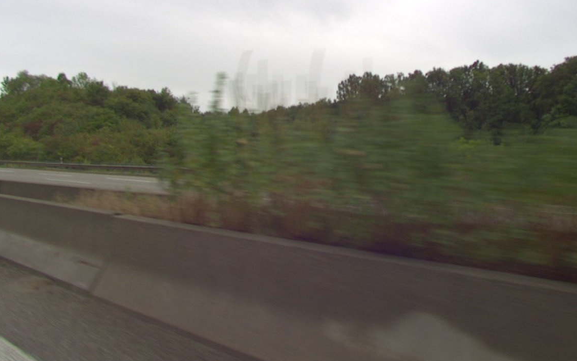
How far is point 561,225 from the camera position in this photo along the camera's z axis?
2.51m

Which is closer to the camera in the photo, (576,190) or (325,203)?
(576,190)

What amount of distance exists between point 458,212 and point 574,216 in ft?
1.83

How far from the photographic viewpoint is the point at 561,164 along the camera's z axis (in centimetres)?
238

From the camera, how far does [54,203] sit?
1014 centimetres

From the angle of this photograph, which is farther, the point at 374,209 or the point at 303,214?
the point at 374,209

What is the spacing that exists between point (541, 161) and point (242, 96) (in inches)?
93.9

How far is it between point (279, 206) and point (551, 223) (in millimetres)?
13225

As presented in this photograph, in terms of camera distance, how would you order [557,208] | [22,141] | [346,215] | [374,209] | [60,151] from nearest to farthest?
[557,208] < [346,215] < [374,209] < [60,151] < [22,141]

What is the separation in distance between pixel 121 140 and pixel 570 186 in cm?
7660

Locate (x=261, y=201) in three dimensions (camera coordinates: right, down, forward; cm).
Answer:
(-91, 67, 1765)

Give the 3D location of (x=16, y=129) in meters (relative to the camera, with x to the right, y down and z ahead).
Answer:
(-42.07, -7.73, 79.76)

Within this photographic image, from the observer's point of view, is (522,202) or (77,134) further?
(77,134)

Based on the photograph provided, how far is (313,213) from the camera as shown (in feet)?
45.8

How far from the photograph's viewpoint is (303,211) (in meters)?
14.3

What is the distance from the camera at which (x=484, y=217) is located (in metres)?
2.68

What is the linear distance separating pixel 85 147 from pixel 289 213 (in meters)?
59.8

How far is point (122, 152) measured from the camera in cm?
7337

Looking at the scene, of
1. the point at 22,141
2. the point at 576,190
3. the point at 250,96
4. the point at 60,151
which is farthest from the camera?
the point at 22,141

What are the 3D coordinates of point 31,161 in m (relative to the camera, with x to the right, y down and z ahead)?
(-33.57, -2.48, 67.63)

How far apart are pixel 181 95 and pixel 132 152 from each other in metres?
76.6

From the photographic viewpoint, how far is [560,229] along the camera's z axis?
252 cm

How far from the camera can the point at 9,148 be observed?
70171mm
